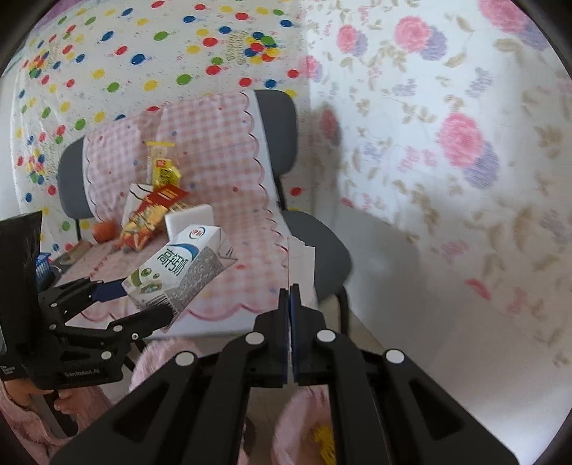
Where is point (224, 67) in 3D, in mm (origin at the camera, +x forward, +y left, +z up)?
(581, 218, 619)

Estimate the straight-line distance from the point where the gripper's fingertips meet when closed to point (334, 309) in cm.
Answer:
79.9

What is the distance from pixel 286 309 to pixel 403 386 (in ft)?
0.209

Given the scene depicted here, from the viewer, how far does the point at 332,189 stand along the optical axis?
0.795m

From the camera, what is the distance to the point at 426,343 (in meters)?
0.471

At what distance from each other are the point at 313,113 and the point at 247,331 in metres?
0.807

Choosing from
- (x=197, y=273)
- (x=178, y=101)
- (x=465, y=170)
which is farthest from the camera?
(x=178, y=101)

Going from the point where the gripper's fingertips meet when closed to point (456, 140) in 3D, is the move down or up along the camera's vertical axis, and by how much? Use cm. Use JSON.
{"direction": "up", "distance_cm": 23.3}

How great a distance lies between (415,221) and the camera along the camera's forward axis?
465mm

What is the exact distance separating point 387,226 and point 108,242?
81.2cm

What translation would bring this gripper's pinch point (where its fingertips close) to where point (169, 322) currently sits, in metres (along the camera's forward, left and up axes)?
(0.017, 0.091, -0.027)

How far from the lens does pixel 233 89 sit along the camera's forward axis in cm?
63.8

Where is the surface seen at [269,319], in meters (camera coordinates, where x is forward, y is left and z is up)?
(0.094, 0.007, -0.034)

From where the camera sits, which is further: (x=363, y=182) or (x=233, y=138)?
(x=363, y=182)

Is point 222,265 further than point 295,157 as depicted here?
No

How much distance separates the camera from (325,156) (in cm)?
77.6

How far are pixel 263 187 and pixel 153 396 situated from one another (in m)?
0.574

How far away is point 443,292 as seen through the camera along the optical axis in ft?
1.347

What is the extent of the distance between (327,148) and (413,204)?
1.350ft

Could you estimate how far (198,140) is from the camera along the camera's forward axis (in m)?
0.516

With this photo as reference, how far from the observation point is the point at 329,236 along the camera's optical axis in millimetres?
418

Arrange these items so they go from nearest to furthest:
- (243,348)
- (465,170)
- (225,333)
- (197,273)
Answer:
(243,348) < (197,273) < (225,333) < (465,170)

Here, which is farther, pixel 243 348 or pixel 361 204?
pixel 361 204

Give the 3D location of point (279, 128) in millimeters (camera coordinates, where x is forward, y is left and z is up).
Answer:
(541, 17, 305)

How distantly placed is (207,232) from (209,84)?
2.291 feet

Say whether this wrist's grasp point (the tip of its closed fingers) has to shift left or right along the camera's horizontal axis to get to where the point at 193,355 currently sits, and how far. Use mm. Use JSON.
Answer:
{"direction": "left", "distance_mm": 34}

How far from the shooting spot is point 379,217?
59.0cm
